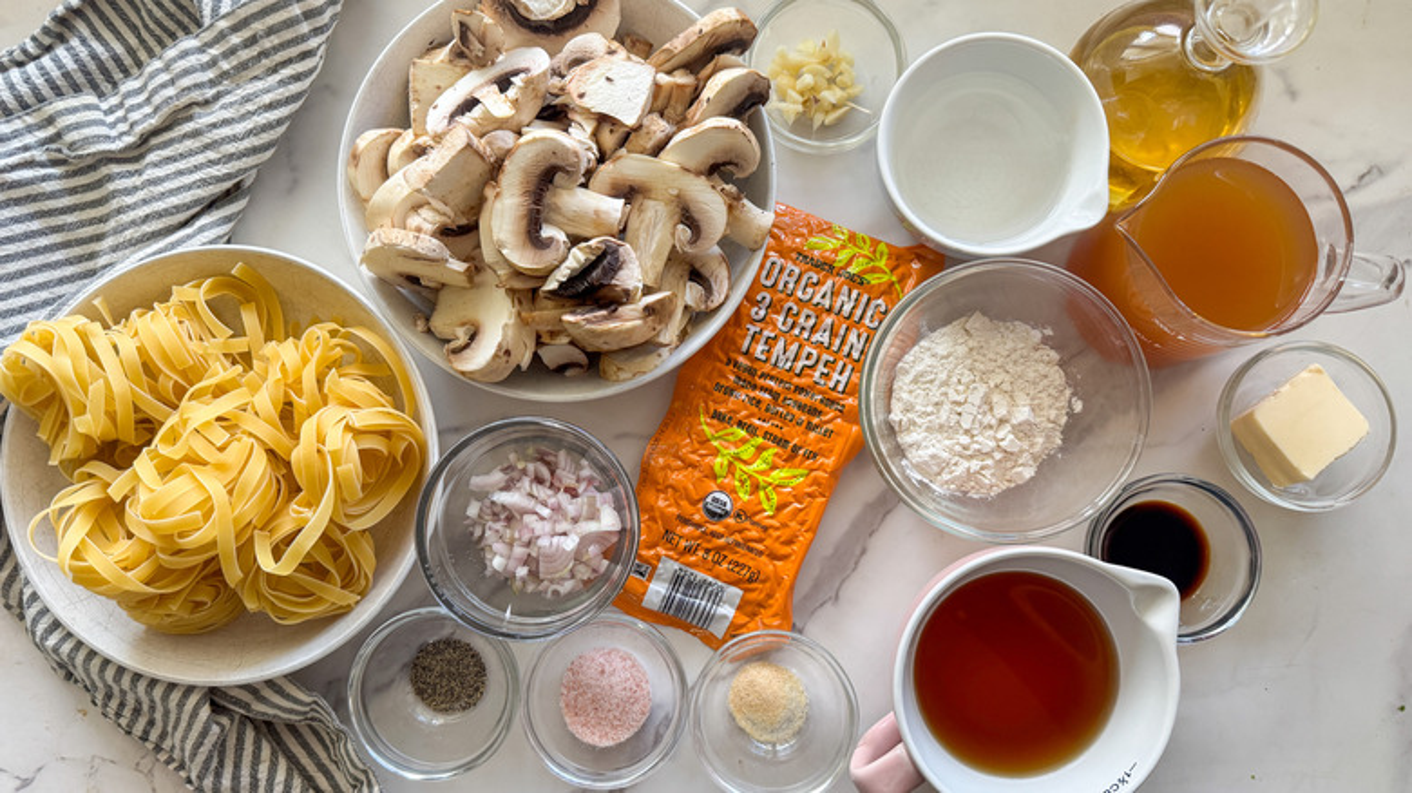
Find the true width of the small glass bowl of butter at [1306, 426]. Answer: 7.9 cm
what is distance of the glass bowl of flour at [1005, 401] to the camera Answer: 55.4 cm
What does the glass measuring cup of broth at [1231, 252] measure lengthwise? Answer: 13.6 cm
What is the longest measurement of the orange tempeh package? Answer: 18.9 cm
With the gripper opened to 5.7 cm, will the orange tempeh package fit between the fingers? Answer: no
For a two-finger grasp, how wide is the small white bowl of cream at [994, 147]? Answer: 10.0 cm
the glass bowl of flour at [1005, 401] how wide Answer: 12.0 cm
